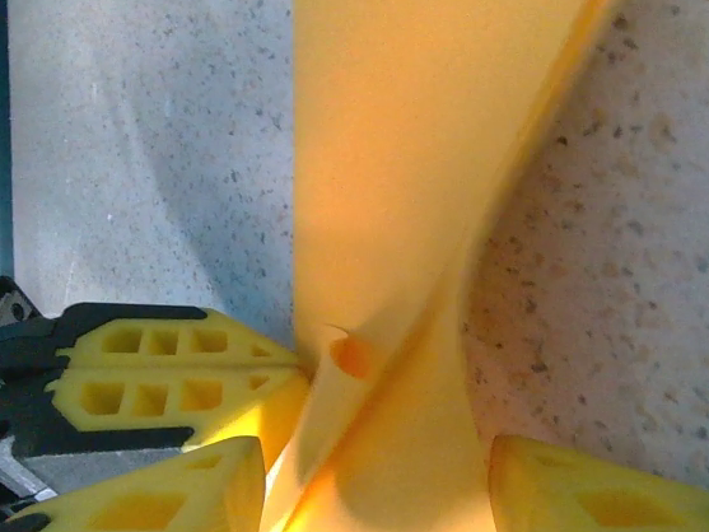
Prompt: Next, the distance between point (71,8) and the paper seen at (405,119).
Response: 13.5 inches

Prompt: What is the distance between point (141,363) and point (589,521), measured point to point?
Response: 4.5 inches

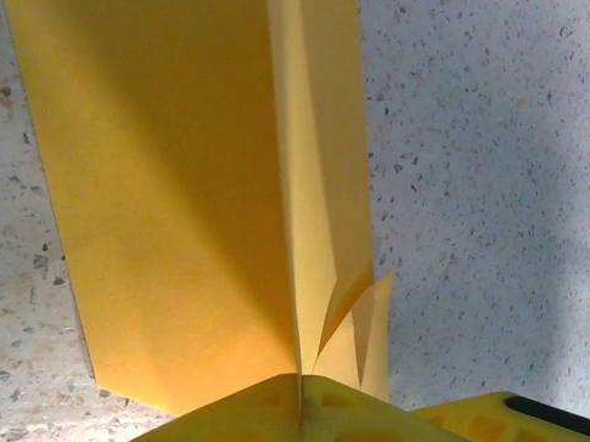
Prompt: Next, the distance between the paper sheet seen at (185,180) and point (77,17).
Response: 1.7 inches

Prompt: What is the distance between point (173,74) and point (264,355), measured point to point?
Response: 3.4 inches

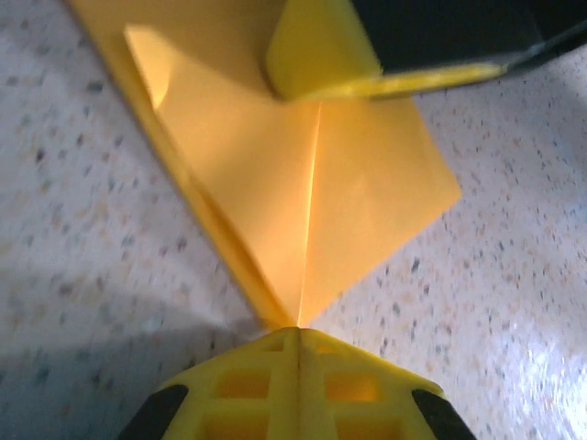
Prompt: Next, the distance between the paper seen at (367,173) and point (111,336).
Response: 3.5 inches

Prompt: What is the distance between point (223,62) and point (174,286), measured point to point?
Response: 2.7 inches

